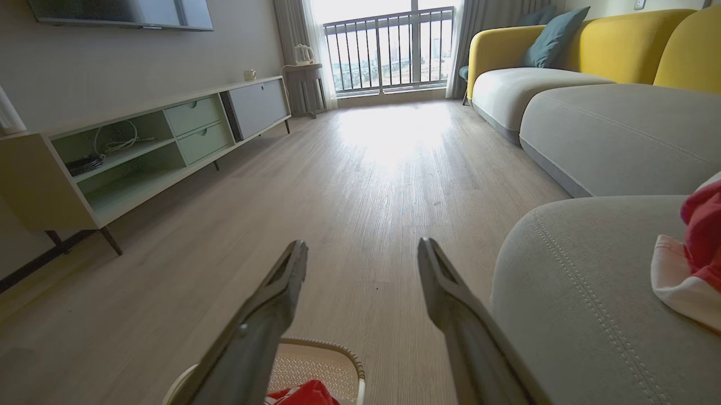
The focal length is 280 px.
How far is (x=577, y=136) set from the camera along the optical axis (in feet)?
3.140

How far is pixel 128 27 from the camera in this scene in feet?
4.853

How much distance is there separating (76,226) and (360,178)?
1206 mm

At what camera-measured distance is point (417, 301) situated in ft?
2.420

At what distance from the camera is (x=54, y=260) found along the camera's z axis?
115.1cm

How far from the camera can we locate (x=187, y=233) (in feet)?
3.961

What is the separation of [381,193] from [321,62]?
2537 mm

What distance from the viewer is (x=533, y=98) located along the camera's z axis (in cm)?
132.5

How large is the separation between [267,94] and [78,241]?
151.1 cm

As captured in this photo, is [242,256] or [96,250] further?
[96,250]

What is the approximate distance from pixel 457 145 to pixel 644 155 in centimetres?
112.9

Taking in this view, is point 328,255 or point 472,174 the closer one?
point 328,255

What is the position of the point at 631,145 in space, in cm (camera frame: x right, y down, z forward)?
(72.7, -14.6, 71.7)

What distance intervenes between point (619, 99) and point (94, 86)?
2260mm

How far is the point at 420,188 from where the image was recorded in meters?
1.323

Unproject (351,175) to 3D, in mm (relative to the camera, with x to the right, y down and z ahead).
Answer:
(-41, -138, 1549)

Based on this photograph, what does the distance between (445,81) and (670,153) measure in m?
3.146

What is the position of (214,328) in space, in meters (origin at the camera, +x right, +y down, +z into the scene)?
(-0.386, 0.341, 0.734)

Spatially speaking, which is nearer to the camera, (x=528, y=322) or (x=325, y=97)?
(x=528, y=322)

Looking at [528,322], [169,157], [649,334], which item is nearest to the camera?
[649,334]

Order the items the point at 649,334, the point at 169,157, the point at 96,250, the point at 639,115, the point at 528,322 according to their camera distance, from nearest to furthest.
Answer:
the point at 649,334 < the point at 528,322 < the point at 639,115 < the point at 96,250 < the point at 169,157

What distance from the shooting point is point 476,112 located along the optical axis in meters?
2.374

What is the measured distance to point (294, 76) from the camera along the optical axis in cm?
302.7
